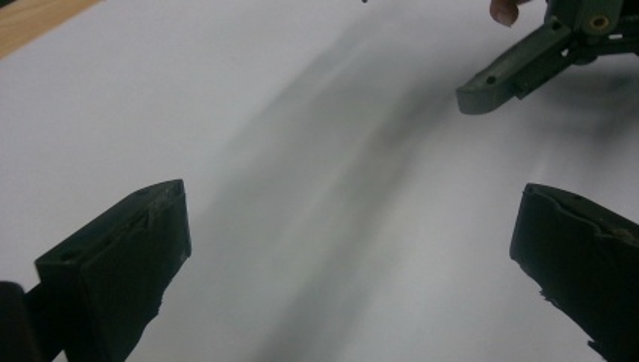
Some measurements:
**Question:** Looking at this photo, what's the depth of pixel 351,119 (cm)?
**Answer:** It's 26 centimeters away.

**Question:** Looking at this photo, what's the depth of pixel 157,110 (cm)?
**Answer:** It's 26 centimeters away.

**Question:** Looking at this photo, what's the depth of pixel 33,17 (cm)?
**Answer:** It's 32 centimeters away.

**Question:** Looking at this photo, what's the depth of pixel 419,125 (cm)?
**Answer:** It's 26 centimeters away.

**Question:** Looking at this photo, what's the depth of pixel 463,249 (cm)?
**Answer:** It's 22 centimeters away.

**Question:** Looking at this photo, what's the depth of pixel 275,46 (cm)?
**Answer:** It's 30 centimeters away.

